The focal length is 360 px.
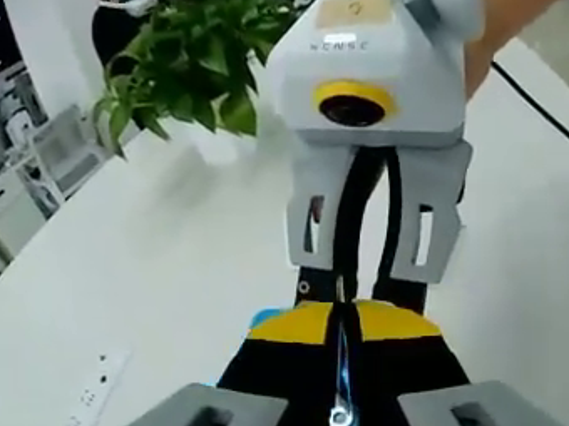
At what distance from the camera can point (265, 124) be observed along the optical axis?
2.428ft

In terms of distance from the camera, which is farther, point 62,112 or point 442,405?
point 62,112

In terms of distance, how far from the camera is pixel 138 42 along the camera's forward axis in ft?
1.83

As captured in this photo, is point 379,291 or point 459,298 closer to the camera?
point 379,291

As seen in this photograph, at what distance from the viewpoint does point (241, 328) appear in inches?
13.35

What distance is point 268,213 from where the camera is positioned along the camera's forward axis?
0.48 m

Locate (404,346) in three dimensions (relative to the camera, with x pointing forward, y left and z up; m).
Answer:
(0.082, -0.029, -0.035)

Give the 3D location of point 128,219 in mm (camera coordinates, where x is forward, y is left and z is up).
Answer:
(628, 297, -24)

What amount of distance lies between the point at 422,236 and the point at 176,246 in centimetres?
41.4

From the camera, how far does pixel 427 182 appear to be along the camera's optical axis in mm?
142

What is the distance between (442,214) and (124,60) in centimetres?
61.4

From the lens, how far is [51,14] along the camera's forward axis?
7.147 ft

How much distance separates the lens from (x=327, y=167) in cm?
16.2

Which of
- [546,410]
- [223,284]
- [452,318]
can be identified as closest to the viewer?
[546,410]

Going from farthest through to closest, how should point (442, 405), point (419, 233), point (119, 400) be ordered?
point (119, 400) > point (419, 233) > point (442, 405)

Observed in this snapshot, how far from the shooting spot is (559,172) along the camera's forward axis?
30.5cm

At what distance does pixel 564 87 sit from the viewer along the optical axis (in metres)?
0.41

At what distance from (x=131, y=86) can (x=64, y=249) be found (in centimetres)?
37.1

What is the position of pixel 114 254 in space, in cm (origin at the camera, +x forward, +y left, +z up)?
(54.2, 28.4, -8.0)

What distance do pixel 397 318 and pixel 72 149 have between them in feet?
8.82

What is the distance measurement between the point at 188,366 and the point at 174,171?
0.49 metres

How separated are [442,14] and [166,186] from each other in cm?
65.1

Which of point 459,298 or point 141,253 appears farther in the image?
point 141,253
